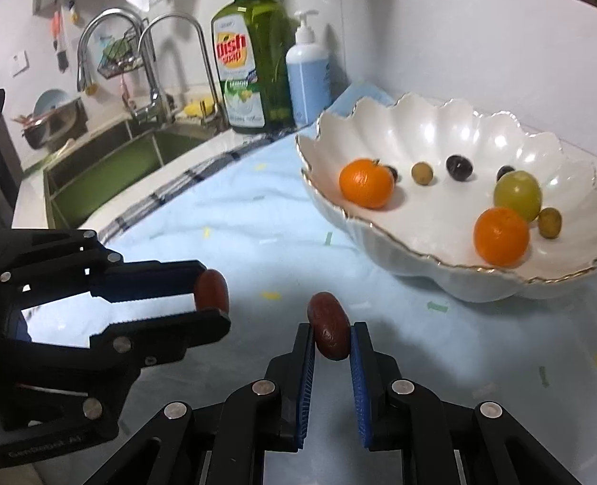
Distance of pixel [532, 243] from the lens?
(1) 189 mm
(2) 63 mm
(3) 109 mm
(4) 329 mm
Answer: 1
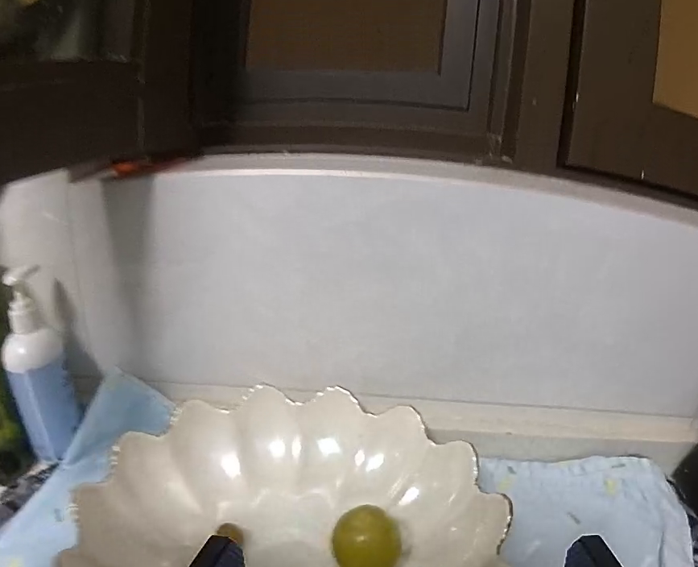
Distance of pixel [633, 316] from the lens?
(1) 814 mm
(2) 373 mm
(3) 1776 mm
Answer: 2
